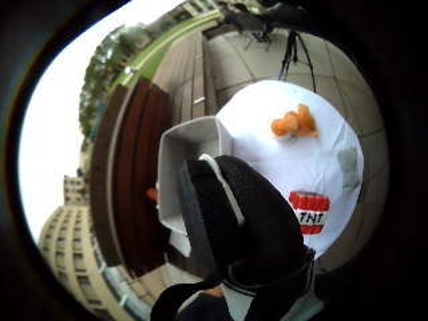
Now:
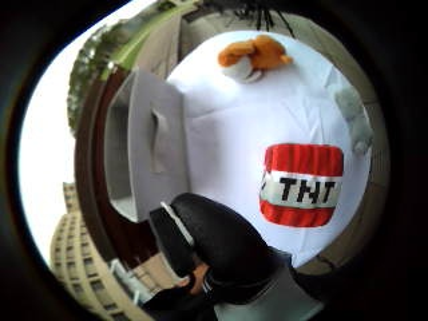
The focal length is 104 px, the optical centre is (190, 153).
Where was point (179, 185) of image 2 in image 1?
hidden
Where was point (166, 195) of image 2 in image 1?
hidden
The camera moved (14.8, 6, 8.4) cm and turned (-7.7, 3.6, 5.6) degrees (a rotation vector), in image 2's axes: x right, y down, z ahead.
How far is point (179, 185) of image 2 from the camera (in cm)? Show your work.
In image 1: hidden, so can't triangulate
Estimated depth ≈ 24.4 cm
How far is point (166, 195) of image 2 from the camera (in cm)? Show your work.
In image 1: hidden, so can't triangulate
Estimated depth ≈ 21.1 cm
